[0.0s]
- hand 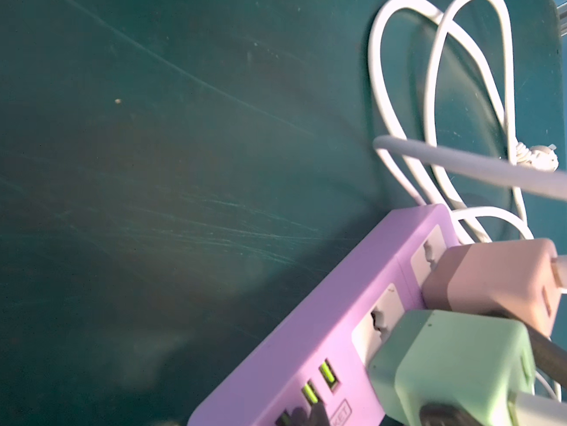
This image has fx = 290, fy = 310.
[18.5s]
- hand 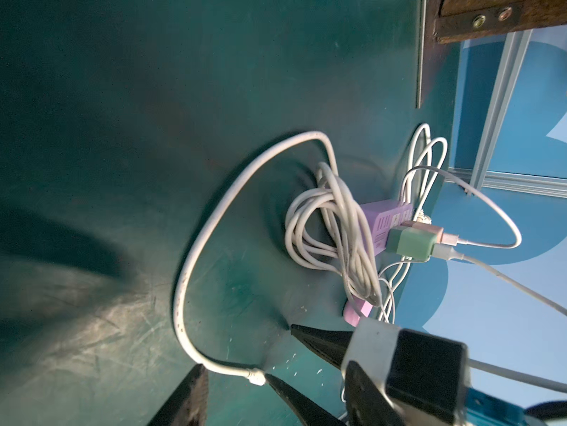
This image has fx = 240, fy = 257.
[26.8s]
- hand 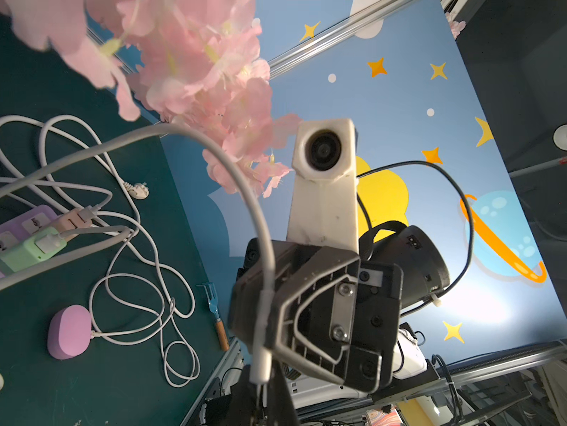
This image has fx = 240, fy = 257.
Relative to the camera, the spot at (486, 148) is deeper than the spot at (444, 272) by 54.0 cm.
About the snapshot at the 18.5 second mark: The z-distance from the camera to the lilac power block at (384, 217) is 25.7 cm.
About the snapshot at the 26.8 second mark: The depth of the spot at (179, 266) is 58.6 cm.
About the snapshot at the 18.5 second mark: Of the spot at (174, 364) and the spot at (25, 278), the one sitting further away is the spot at (174, 364).
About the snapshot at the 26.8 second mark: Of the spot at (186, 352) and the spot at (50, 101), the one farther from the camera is the spot at (186, 352).
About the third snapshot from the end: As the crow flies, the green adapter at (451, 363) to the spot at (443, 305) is 3.7 cm.
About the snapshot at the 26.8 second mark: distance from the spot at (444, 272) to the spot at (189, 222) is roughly 69.9 cm
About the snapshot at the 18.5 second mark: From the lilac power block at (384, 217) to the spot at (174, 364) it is 22.5 cm.
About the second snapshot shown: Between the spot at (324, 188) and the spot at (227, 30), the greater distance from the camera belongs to the spot at (324, 188).
